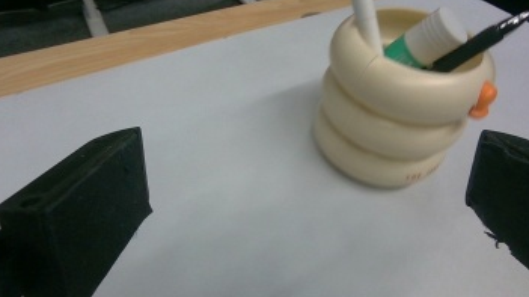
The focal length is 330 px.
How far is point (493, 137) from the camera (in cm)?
7.9
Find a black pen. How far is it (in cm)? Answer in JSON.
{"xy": [486, 39], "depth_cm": 19.2}
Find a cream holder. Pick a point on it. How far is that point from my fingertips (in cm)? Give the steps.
Where the fingertips would meet: at (303, 150), depth: about 11.4 cm
Cream holder: at (389, 124), depth: about 19.8 cm
Forward = object depth - fingertip depth = 19.8 - 11.4 = 8.4 cm
Right of the fingertips: about 5.9 cm
Down from the fingertips: about -1.0 cm
Straight-line distance = sqrt(forward^2 + right^2 + down^2) = sqrt(8.4^2 + 5.9^2 + (-1.0)^2) = 10.3 cm
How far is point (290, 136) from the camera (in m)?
0.271
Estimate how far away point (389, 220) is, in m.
0.224
